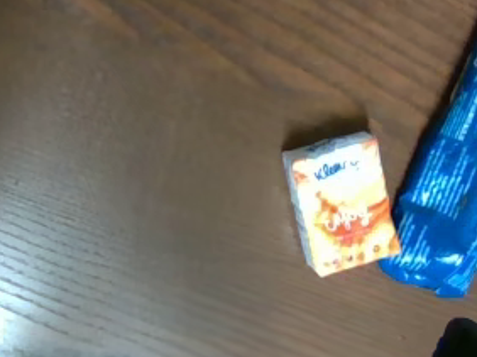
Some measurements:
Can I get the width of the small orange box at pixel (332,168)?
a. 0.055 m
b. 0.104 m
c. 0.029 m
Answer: a. 0.055 m
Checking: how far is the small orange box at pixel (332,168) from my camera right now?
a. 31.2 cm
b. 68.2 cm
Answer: a. 31.2 cm
